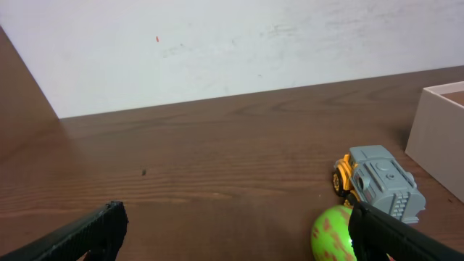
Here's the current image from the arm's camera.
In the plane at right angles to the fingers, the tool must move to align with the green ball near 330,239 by 8.3cm right and 9.9cm down.
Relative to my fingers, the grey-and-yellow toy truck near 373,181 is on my right.
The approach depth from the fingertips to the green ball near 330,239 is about 6.8cm.
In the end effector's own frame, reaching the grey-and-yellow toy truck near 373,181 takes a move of 13.5cm right, 7.1cm down and 11.1cm forward.
